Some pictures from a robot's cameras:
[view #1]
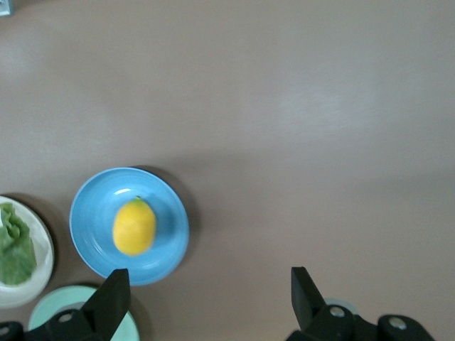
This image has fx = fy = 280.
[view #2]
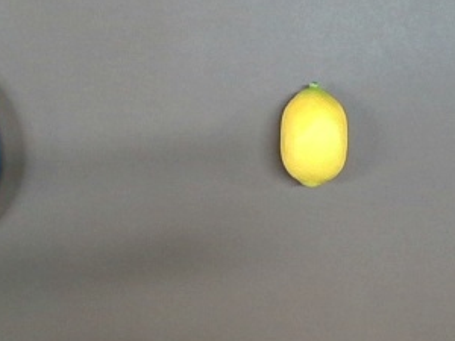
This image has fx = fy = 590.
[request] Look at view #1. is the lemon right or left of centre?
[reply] left
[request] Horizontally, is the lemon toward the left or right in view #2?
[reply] right
